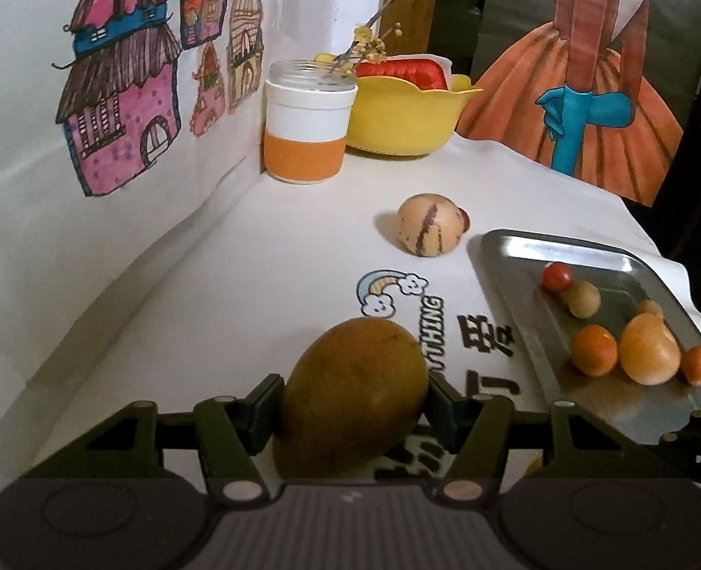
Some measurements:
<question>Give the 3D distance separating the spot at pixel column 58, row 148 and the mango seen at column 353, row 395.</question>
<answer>Roughly 14.8 centimeters.</answer>
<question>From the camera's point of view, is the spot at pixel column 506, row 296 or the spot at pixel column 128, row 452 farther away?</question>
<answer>The spot at pixel column 506, row 296.</answer>
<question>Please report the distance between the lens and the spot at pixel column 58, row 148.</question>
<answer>Roughly 10.8 centimeters.</answer>
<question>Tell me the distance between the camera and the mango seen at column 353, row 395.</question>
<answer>Roughly 11.6 centimeters.</answer>
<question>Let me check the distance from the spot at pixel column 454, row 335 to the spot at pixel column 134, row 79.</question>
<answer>Roughly 22.0 centimeters.</answer>
